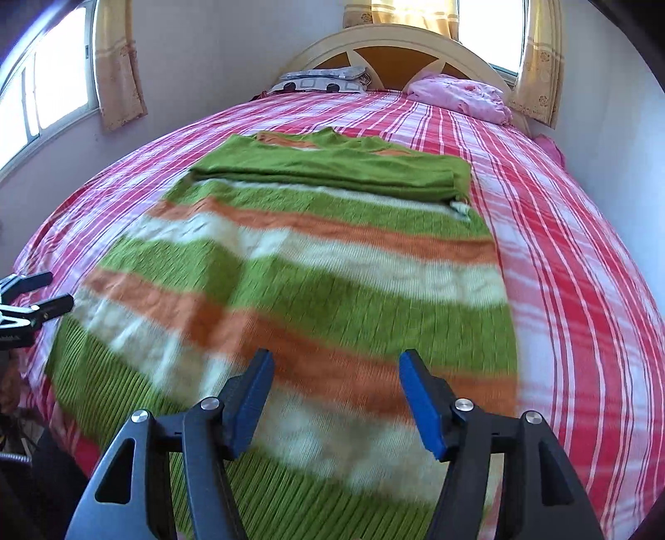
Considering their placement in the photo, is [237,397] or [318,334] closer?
[237,397]

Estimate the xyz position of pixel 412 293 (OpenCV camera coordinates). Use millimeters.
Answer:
(51, 5, 163)

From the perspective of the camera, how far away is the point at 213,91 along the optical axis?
4.725 feet

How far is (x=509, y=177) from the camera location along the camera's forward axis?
362 millimetres

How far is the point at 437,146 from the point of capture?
0.43 meters

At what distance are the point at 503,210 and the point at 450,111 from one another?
3.432 ft

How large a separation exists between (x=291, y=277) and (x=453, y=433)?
5.09 inches

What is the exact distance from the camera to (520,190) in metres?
0.33

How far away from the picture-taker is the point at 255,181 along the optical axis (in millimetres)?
294

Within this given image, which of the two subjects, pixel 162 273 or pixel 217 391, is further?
pixel 162 273

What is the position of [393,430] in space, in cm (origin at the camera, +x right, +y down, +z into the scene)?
(2.9, 7.2, 11.1)

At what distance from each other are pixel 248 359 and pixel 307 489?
0.07 metres

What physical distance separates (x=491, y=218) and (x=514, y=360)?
0.19 metres

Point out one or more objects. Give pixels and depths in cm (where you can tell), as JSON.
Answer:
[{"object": "patterned pillow", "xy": [320, 81], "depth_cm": 115.4}, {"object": "headboard", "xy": [395, 46]}, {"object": "sweater", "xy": [316, 283], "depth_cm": 16.3}]

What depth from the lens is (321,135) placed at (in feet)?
1.36

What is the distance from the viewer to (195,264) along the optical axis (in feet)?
0.56

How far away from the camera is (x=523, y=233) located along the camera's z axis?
9.40 inches

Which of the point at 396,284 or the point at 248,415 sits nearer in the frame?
the point at 248,415
